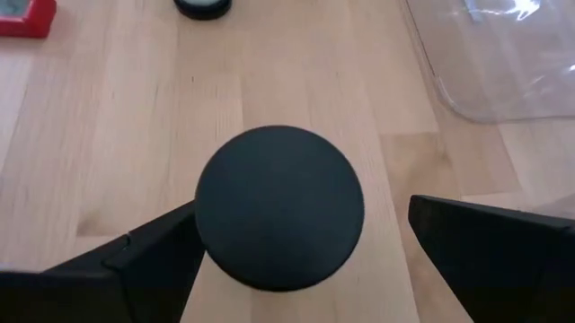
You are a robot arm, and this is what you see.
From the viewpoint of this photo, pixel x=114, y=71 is 20.3 cm away.
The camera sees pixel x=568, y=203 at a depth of 19.8 cm.
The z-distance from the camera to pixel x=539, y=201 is 19.6 cm.
